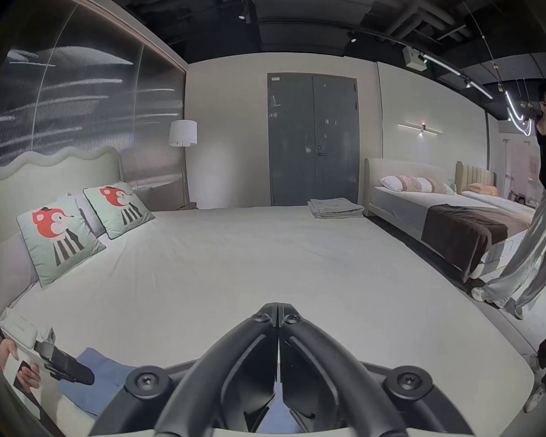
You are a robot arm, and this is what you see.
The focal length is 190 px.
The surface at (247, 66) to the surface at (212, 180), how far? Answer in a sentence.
In the real scene, the surface at (247, 66) and the surface at (212, 180) are separated by 2.00m, point to point.

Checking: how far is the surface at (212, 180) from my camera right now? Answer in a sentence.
Looking through the camera, the surface at (212, 180) is about 2.90m away.

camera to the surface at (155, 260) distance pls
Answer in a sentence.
In this image, the depth of the surface at (155, 260) is roughly 0.61m.

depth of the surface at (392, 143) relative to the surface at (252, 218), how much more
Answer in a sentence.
Behind the surface at (252, 218), at a greater camera distance, sits the surface at (392, 143), by 1.49m.

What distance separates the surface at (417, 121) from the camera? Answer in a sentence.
The estimated depth of the surface at (417, 121) from the camera is 2.42m.

